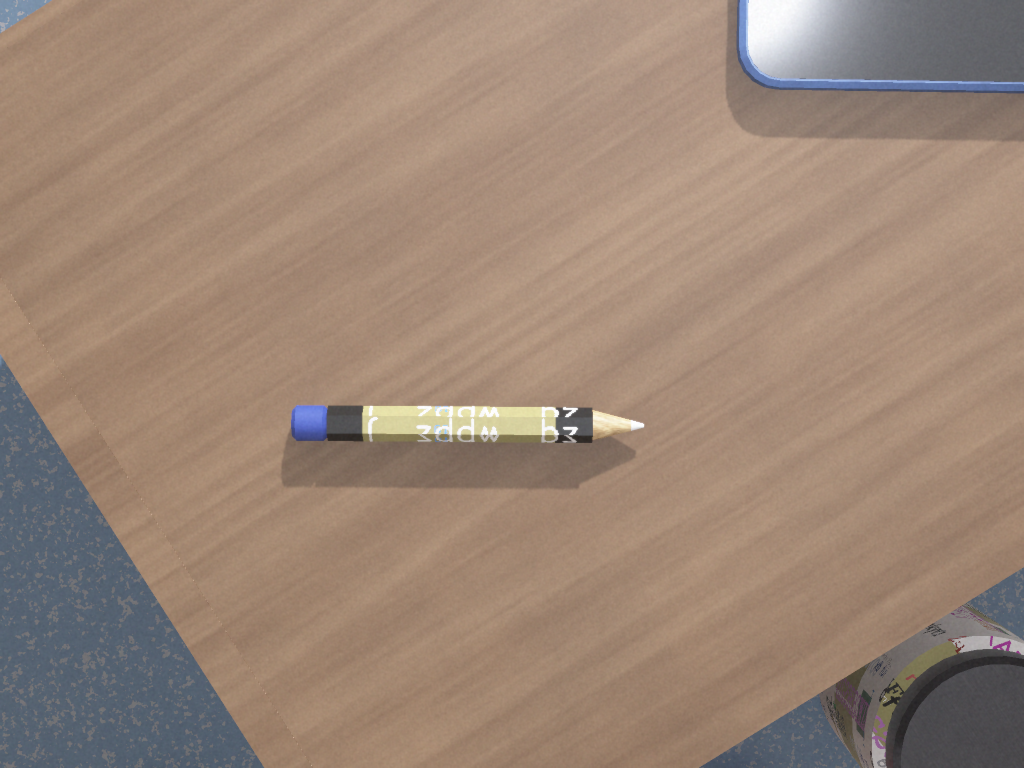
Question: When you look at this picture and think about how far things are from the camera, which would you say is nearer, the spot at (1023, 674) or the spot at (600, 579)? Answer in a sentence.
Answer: The closer one is the spot at (600, 579).

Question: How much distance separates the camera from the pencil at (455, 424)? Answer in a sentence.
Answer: It's 45.4 centimeters away.

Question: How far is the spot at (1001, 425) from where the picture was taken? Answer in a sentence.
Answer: It's roughly 46.2 centimeters from the lens.

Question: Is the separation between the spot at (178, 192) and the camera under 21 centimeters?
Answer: No.

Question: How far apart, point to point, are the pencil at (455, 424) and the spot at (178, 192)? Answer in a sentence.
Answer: That's roughly 9.1 centimeters.

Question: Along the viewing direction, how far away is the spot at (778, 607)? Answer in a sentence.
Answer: It's roughly 46.4 centimeters from the lens.

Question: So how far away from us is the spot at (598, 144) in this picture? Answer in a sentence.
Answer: The depth is 45.9 centimeters.

